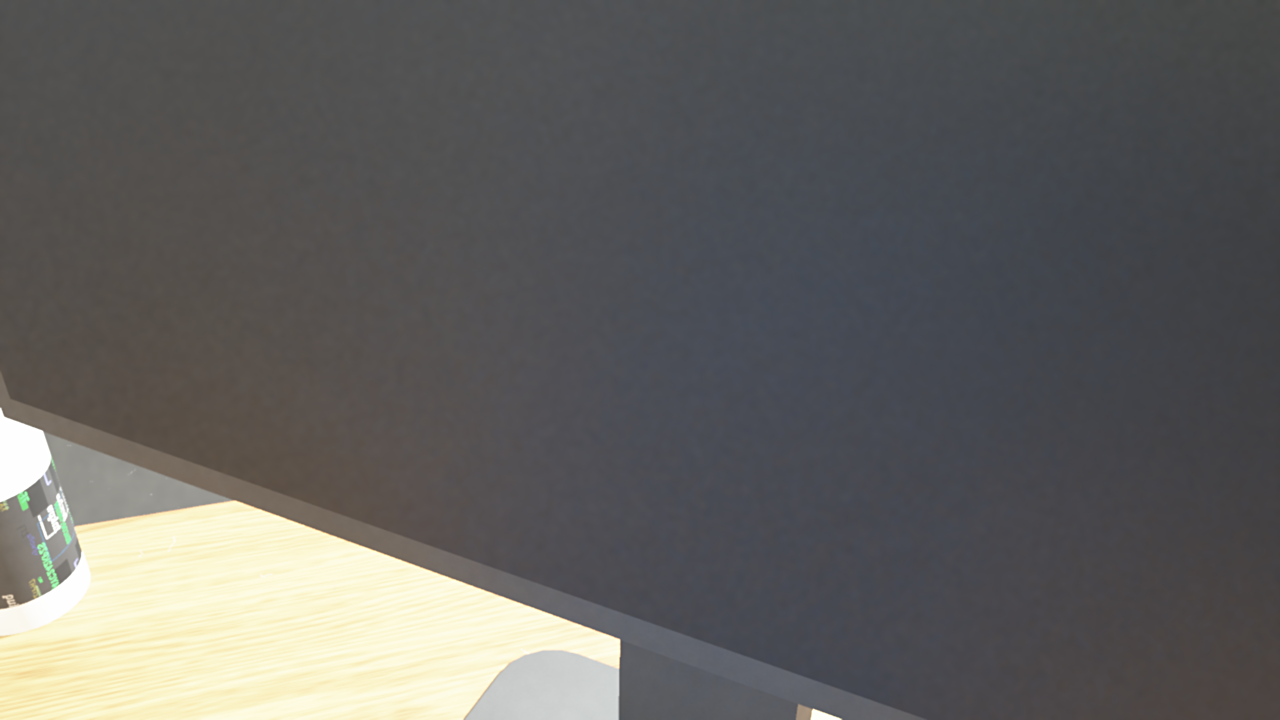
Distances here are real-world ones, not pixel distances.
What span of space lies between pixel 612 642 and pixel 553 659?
3.3 centimetres

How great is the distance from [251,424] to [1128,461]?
24.3 cm

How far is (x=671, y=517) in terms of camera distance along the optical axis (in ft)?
0.83

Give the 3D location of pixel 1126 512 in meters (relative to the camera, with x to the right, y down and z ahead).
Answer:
(0.097, 0.030, 0.201)

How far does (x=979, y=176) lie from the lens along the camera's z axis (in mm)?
183

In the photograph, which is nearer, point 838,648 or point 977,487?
point 977,487

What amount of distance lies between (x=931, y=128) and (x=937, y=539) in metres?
0.09

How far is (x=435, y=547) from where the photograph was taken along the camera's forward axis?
0.982 feet

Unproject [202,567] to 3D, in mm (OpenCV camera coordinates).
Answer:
(-212, 101, 489)

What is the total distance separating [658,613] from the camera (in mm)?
271

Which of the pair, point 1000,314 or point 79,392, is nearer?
point 1000,314

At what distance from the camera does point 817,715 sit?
419 millimetres

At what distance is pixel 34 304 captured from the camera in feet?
1.08

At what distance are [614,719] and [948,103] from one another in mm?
300

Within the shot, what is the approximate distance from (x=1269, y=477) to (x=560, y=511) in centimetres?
16.2

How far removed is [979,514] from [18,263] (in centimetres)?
30.1

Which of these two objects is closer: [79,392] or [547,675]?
[79,392]

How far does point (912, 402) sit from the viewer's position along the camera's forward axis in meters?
0.21

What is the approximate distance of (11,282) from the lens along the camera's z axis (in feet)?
1.08

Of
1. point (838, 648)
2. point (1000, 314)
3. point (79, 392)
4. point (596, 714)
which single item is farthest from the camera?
point (596, 714)

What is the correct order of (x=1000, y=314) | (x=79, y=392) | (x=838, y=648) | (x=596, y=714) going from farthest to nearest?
1. (x=596, y=714)
2. (x=79, y=392)
3. (x=838, y=648)
4. (x=1000, y=314)

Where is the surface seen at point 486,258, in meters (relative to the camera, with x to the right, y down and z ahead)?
(-0.037, -0.024, 0.241)

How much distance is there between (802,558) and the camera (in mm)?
242
